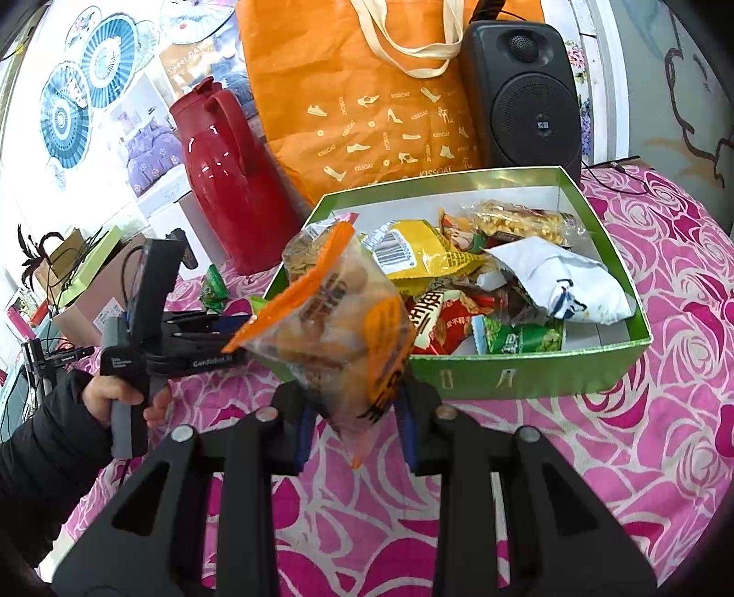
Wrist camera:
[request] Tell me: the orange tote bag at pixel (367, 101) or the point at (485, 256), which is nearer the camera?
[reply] The point at (485, 256)
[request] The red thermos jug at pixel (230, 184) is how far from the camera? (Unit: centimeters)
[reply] 34 centimetres
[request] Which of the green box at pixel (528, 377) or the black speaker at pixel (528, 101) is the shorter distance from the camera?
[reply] The green box
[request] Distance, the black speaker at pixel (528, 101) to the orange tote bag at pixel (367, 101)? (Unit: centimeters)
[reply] 19 centimetres
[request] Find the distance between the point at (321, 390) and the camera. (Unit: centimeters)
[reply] 8 centimetres
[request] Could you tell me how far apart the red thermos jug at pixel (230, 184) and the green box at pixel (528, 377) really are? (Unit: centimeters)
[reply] 39 centimetres
